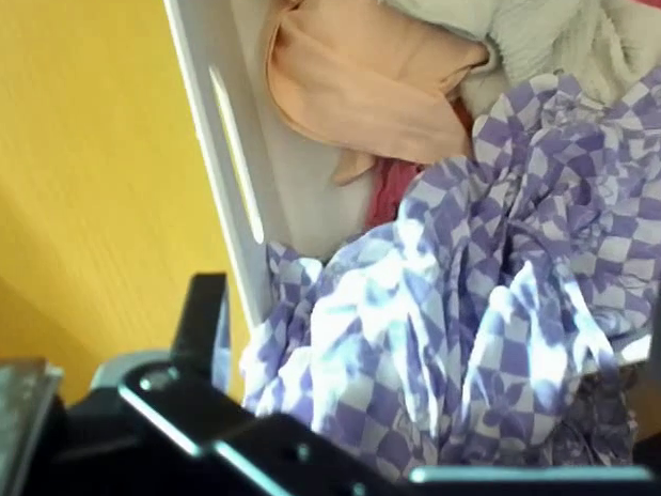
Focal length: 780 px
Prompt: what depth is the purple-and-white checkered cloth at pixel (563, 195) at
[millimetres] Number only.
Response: 417

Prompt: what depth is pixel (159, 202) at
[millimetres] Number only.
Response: 538

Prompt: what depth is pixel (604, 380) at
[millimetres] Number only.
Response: 343

